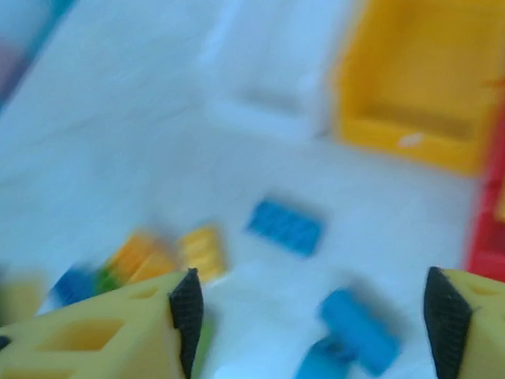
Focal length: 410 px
Would the horizontal pixel coordinate of the centre be smaller than that of the orange plastic bin located at (433, 44)?
=> Yes
If a curtain were drawn across the photo starting from the right edge, would the orange plastic bin located at (433, 44) be hidden before the centre is?
=> Yes
